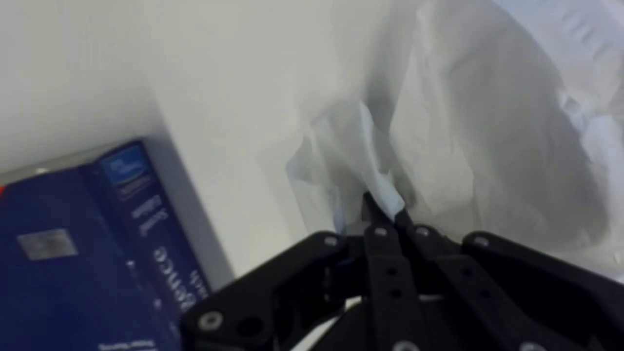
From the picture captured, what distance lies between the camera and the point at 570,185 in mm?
157

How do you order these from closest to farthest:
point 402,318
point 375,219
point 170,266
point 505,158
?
point 402,318
point 375,219
point 505,158
point 170,266

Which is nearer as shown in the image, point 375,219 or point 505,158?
point 375,219

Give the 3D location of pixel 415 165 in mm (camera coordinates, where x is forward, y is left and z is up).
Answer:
(164, -46, 5)

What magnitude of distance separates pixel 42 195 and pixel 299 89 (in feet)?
0.392

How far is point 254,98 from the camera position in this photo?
169 millimetres

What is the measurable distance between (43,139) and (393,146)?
0.184 m

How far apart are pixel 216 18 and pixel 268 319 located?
0.130 meters

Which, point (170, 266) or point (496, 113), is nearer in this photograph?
point (496, 113)

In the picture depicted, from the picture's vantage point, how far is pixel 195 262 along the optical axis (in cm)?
20.4

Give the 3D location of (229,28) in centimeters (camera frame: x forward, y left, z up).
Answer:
(15.9, 3.8, 6.6)

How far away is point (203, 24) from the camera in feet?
0.523

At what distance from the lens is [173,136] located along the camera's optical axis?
0.182m

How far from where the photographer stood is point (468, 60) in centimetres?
15.3

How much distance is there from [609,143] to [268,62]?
14.9 centimetres

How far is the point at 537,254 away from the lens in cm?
11.4

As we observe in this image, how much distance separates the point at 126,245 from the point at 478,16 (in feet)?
0.593

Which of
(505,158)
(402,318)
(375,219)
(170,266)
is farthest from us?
(170,266)

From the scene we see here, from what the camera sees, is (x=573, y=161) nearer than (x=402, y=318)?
No

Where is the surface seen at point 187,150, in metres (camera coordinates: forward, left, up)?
(0.184, 0.065, 0.014)

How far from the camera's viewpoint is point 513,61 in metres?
0.150

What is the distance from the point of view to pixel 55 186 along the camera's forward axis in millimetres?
150

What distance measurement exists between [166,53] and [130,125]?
43mm
